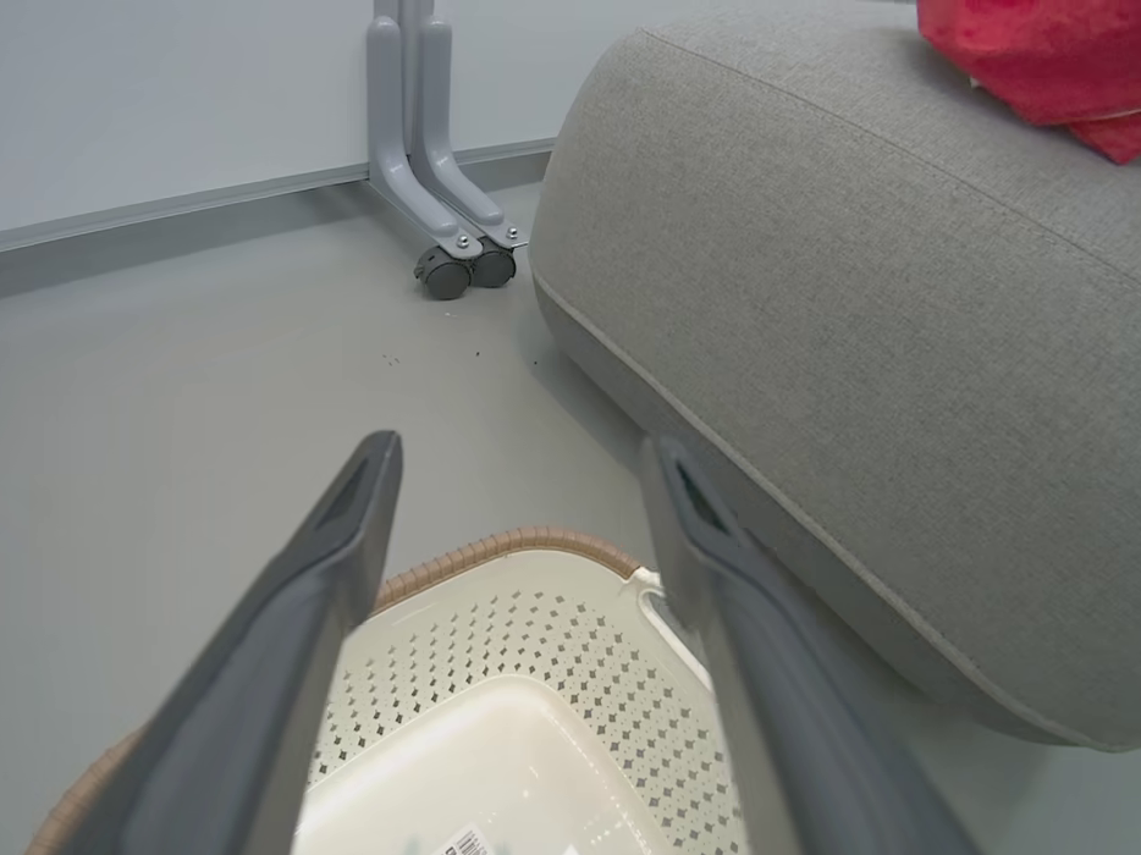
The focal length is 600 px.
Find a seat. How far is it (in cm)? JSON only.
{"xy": [882, 305], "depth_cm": 32.2}
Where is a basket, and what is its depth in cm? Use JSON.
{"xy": [565, 610], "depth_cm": 35.4}
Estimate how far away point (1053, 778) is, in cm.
42.7
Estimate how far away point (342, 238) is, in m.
0.743
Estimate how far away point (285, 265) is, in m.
0.689
